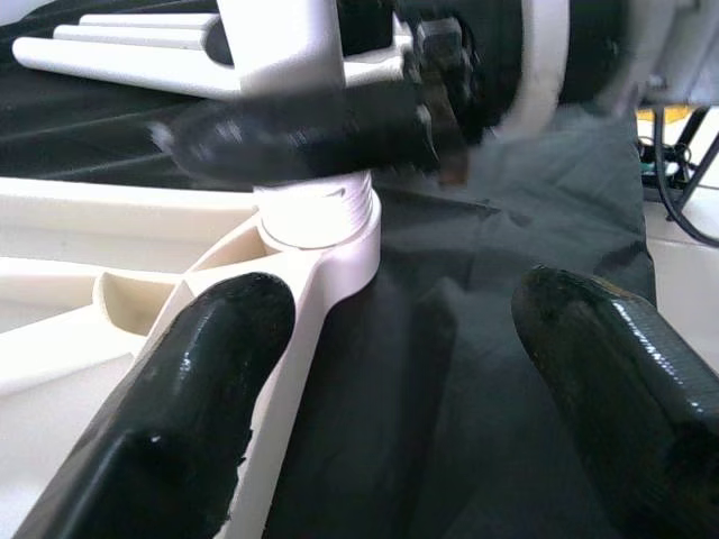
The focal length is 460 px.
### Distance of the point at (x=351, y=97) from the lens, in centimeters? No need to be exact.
12 centimeters

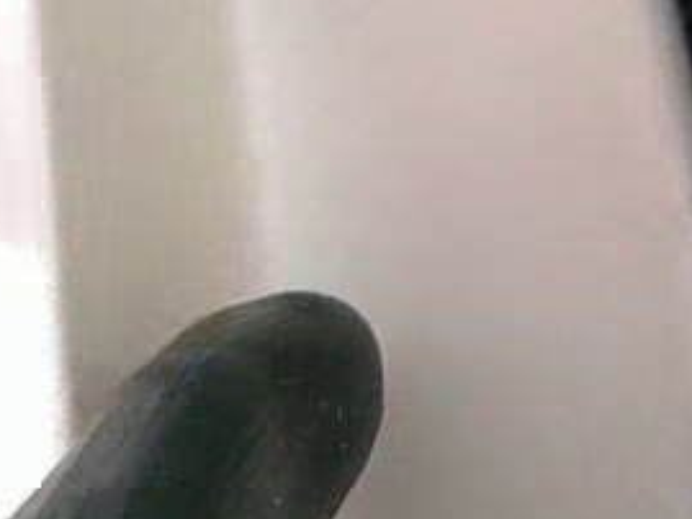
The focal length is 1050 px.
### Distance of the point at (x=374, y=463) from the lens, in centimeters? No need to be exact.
11 centimeters

